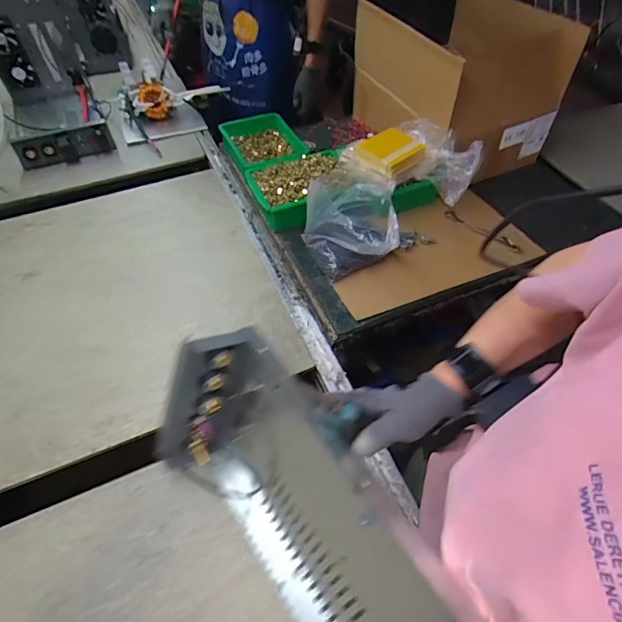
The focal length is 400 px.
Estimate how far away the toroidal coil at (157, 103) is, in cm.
126.0
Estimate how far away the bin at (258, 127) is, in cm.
110.5
